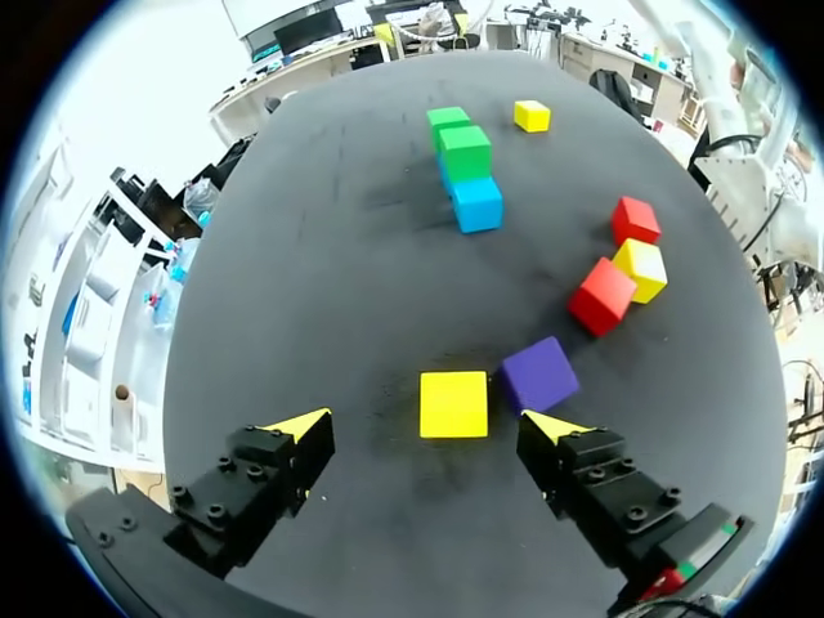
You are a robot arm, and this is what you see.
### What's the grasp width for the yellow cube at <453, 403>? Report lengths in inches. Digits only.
1.2

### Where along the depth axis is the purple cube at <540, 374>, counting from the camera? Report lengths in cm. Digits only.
11.5

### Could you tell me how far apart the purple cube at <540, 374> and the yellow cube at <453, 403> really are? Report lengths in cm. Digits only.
4.2

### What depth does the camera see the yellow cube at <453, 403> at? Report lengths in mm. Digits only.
116

